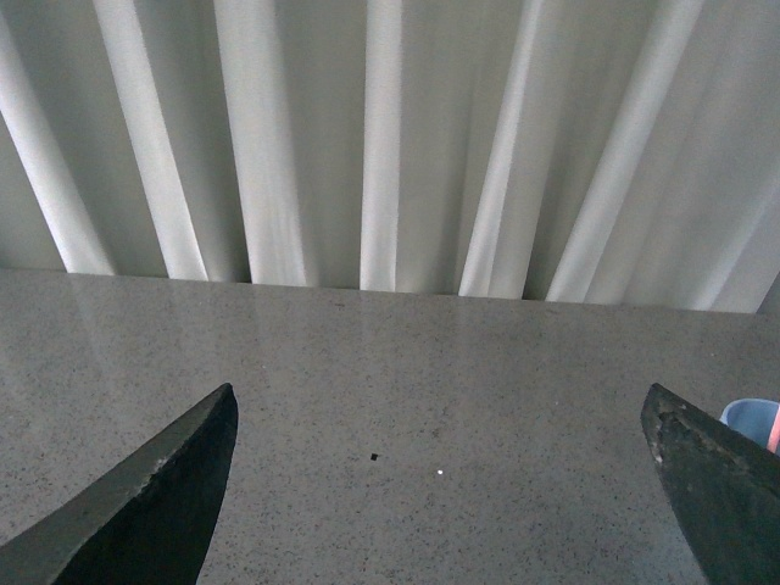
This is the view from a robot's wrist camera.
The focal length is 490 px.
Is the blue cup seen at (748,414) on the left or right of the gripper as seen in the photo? right
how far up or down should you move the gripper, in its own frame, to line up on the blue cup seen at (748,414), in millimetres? down 184
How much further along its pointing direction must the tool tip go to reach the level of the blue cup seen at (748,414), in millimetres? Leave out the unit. 189
